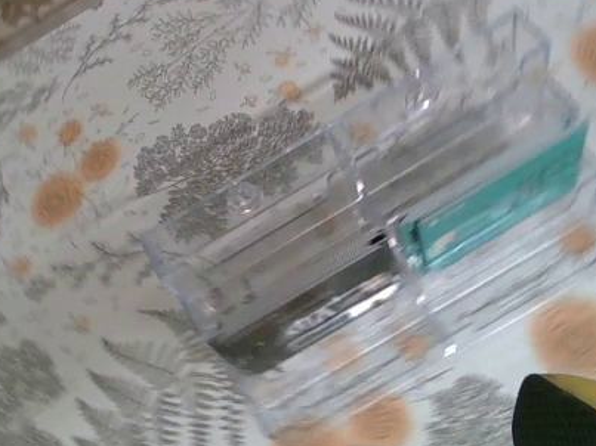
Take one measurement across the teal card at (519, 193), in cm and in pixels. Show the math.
Physical span: about 9.3 cm
Endpoints: (409, 254), (580, 160)
Span in pixels = sqrt((580 - 409)^2 + (254 - 160)^2) = 195 px
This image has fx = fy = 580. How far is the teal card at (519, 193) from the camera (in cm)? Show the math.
Distance = focal length * physical span / span in pixels = 580 * 9.3 / 195 = 27.7 cm
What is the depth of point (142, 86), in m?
0.429
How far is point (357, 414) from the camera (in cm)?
29.8
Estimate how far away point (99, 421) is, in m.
0.335
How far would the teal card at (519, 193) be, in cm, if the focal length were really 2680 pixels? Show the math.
Distance = focal length * physical span / span in pixels = 2680 * 9.3 / 195 = 127.8 cm
